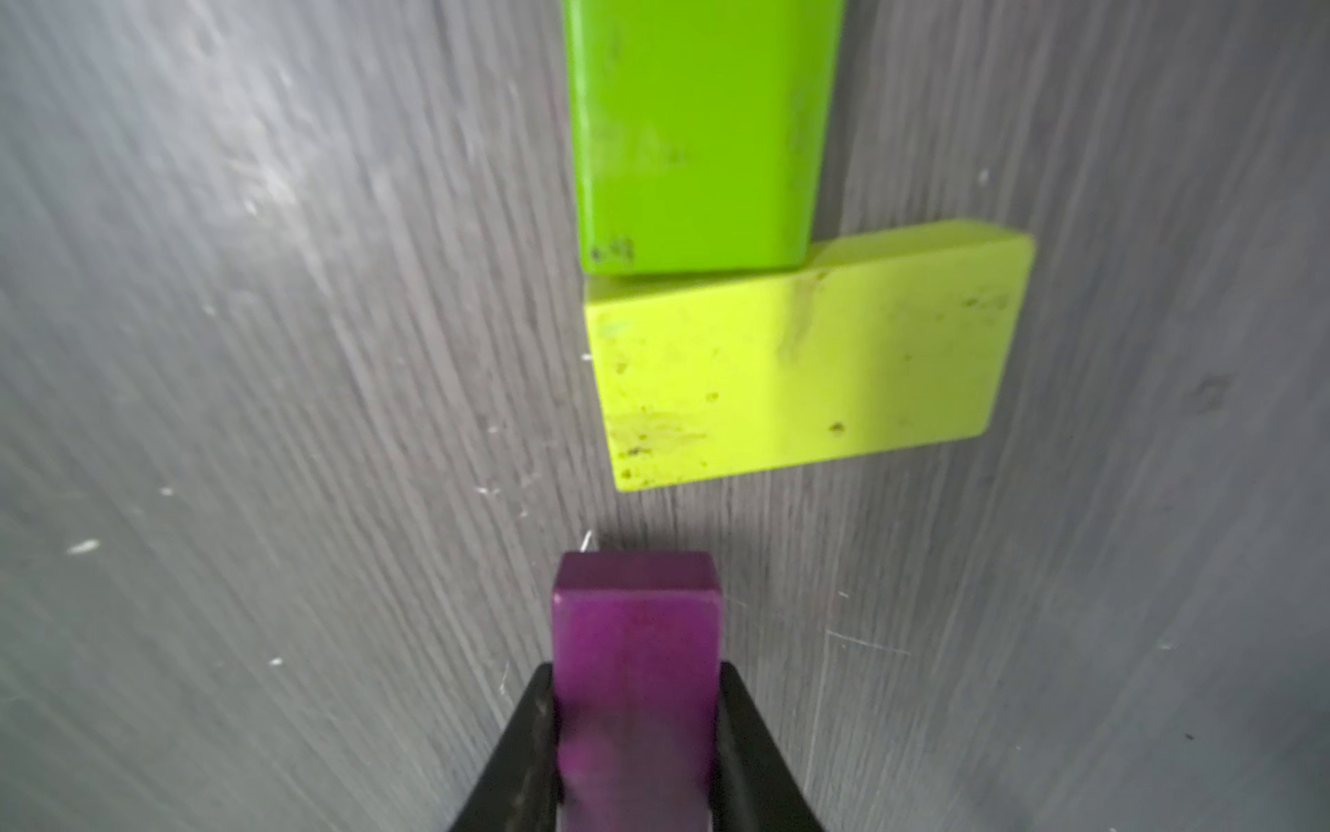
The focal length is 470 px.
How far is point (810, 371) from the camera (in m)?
0.064
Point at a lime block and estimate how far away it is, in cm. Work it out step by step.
Position in the image: (806, 353)
Edges: (597, 386), (1016, 320)
Span in pixels = sqrt((1016 - 597)**2 + (386 - 320)**2) = 424 px
Real span ~ 5.8 cm
Distance = focal length * real span / span in pixels = 470 * 5.8 / 424 = 6.4 cm
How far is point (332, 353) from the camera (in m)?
0.074
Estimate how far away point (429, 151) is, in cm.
6.2
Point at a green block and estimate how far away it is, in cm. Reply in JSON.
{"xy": [701, 136], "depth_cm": 5.3}
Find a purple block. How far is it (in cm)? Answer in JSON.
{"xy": [637, 620], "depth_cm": 7.4}
